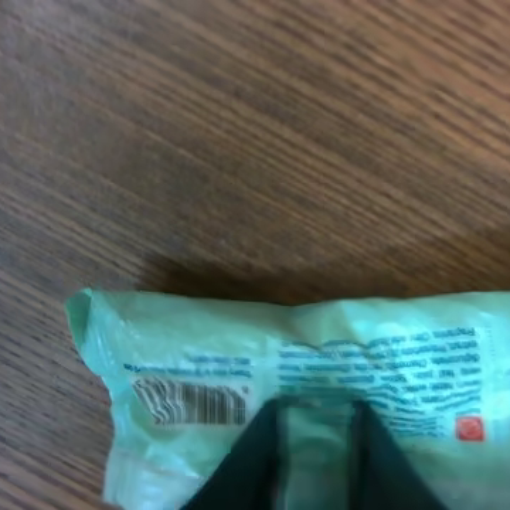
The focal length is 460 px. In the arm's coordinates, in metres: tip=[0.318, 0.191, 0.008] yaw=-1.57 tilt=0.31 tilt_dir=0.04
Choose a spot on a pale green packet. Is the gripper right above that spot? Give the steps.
Pale green packet: pixel (509, 380)
Spot straight below the gripper: (316, 422)
Gap right in the picture ≈ 0.037 m
Gap up in the picture ≈ 0.011 m
Picture right, in the arm's axes = (cos(yaw), sin(yaw)) = (cos(-1.57), sin(-1.57)) = (0.001, -1.000)
Picture up, in the arm's axes = (-sin(yaw), cos(yaw)) = (1.000, 0.001)
Move = gap right · picture right + gap up · picture up = 0.037 · (0.001, -1.000) + 0.011 · (1.000, 0.001) = (0.011, -0.037) m
Goal = tip + move = (0.318, 0.191) + (0.011, -0.037) = (0.329, 0.154) m
Length of the move = √(0.011² + (-0.037)²) = 0.039 m
Lined up (within 0.02 m)? 0.039 ≥ 0.02, so no
